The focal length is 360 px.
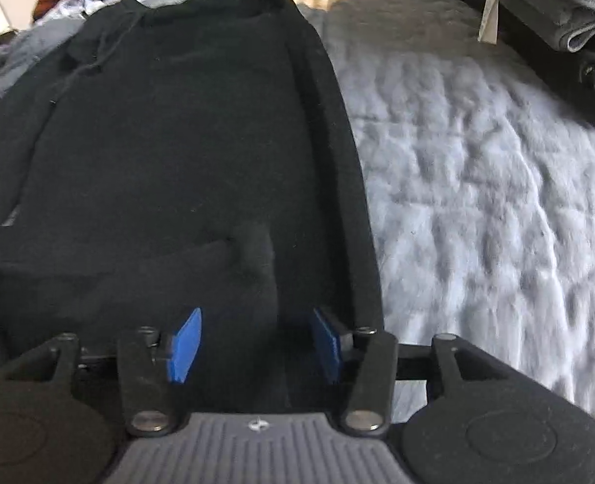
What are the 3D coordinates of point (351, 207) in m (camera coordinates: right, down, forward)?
(0.030, -0.019, 0.199)

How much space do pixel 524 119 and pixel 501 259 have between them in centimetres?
13.7

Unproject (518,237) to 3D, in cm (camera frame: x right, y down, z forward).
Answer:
(12.7, -0.1, 18.0)

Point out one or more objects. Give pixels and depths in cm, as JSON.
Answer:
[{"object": "grey quilted bed cover", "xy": [481, 172], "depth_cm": 21.3}]

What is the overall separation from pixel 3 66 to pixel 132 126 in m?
0.55

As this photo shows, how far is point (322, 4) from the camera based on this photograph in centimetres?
46.2

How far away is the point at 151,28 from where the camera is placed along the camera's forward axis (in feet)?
1.41

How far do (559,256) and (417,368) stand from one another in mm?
141

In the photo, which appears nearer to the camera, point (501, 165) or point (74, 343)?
point (74, 343)

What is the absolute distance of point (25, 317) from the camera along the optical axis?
153 mm

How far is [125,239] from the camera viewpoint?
213 millimetres

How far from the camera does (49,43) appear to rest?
484mm

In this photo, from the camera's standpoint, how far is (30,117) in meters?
0.33

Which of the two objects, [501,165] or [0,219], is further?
[0,219]

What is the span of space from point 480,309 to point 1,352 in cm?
25.9

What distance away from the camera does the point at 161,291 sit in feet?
0.56

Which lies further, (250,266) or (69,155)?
(69,155)

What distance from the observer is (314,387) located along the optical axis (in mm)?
140
